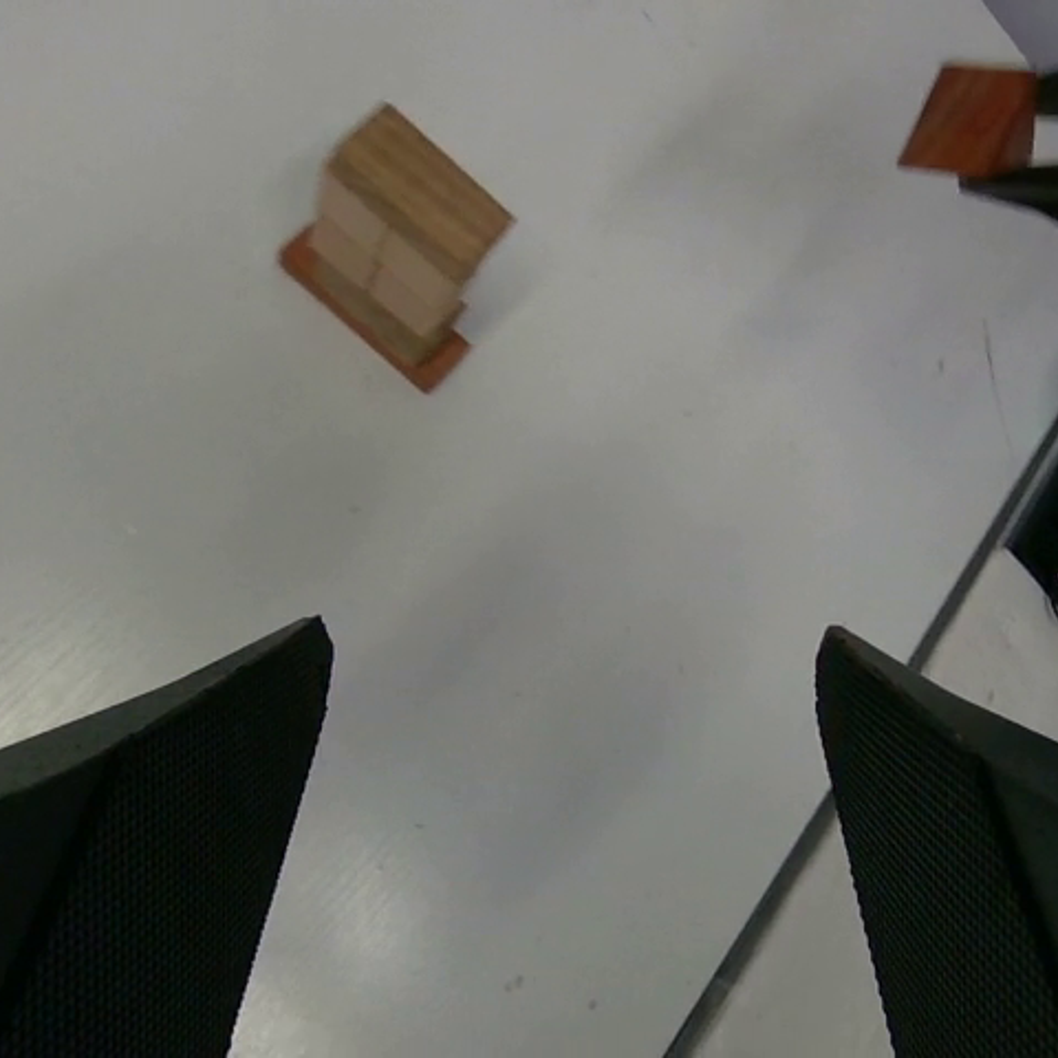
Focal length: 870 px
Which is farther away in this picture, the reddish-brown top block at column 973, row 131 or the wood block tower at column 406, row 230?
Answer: The wood block tower.
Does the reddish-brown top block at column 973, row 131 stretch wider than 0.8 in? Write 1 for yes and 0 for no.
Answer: 1
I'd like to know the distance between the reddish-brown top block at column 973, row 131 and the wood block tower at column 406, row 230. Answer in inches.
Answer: About 7.4 in.
